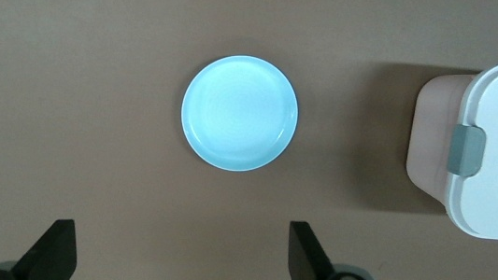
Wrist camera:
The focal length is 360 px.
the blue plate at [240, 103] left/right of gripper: right
